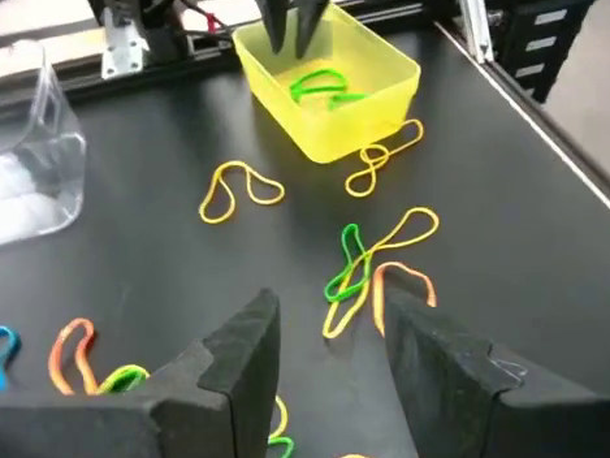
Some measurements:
Prompt: Which one is closer up, the point at (x=233, y=120) or the point at (x=363, y=237)? Use a full sentence.
Response: Comparing how far the point at (x=233, y=120) and the point at (x=363, y=237) are from the camera, the nearer is the point at (x=363, y=237).

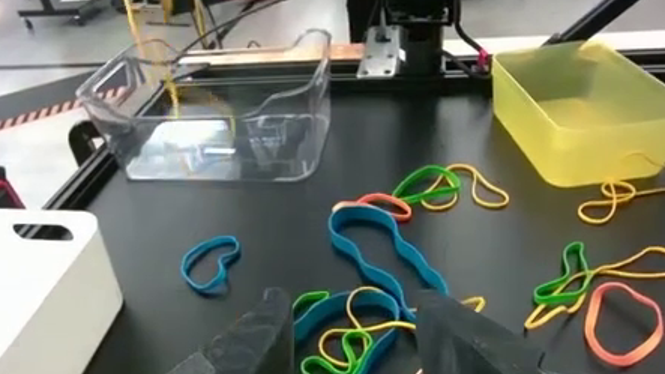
Prompt: Which one is closer up, the point at (x=258, y=59) or the point at (x=191, y=362)? Use a full sentence.
Response: Comparing how far the point at (x=258, y=59) and the point at (x=191, y=362) are from the camera, the nearer is the point at (x=191, y=362).

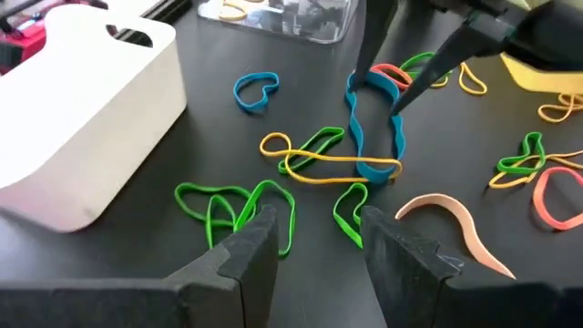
Prompt: Which one is closer up, the point at (x=66, y=225) or the point at (x=89, y=86)? Use a full sentence.
Response: Comparing how far the point at (x=66, y=225) and the point at (x=89, y=86) are from the camera, the nearer is the point at (x=66, y=225).

